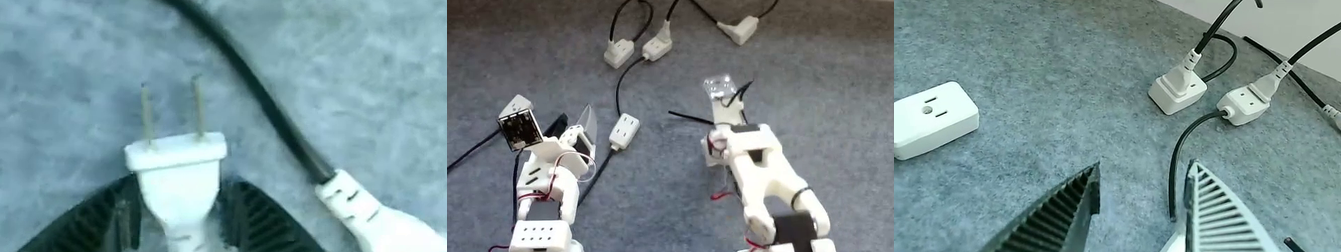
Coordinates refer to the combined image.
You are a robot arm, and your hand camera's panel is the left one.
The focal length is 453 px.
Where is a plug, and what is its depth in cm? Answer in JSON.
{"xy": [175, 183], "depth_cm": 10.0}
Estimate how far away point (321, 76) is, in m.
0.10
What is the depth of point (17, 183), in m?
0.11
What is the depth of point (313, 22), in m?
0.10
